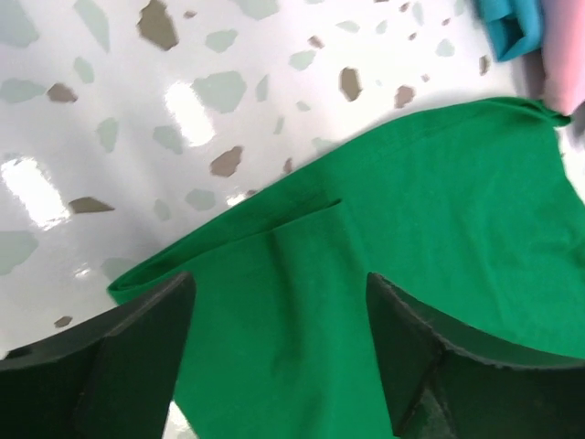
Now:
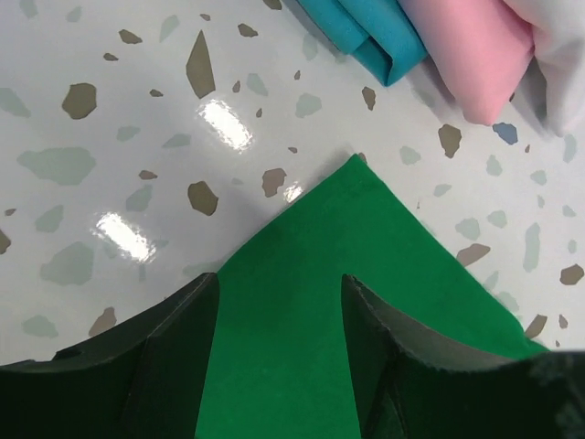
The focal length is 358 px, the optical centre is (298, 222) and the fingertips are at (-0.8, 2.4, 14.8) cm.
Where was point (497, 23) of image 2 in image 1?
out of view
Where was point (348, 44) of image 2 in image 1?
[496, 12]
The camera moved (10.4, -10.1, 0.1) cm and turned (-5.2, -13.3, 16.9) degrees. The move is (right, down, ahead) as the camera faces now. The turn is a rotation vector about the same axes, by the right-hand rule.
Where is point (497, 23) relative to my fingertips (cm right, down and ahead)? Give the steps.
Match in image 1: out of view, so can't triangulate
Depth ~ 16.6 cm
Right of the camera ~ 9.4 cm
Down from the camera ~ -9.4 cm
From the fingertips = (right, down, depth) - fingertips = (9.4, -9.4, 16.6) - (-0.8, 2.4, 14.8) = (10.2, -11.8, 1.8) cm
Between the fingers? no
